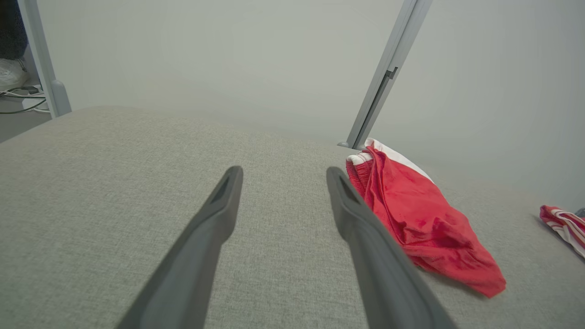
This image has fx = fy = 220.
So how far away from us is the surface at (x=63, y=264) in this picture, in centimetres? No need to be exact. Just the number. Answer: 17
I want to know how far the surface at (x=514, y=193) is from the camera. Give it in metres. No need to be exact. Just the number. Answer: 0.46
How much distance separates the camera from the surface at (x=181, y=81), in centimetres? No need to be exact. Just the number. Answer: 70
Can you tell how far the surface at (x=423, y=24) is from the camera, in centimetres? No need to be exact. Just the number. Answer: 58
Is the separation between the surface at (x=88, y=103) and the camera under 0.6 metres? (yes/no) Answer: no
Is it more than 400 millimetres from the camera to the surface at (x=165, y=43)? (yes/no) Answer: yes
